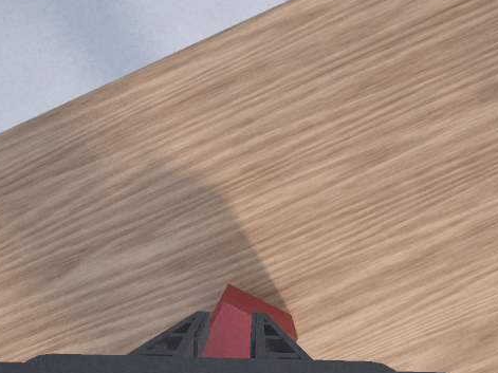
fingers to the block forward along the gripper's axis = 6.5 centimeters.
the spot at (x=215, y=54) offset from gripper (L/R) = 1.8 centimeters to the left.
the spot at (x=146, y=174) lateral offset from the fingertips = 6.4 centimeters to the left.
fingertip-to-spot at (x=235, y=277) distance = 10.6 centimeters.
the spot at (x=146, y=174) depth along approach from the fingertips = 10.4 centimeters.
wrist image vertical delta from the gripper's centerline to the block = 2.4 centimeters down.
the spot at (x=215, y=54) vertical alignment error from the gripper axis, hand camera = 14.0 centimeters up.
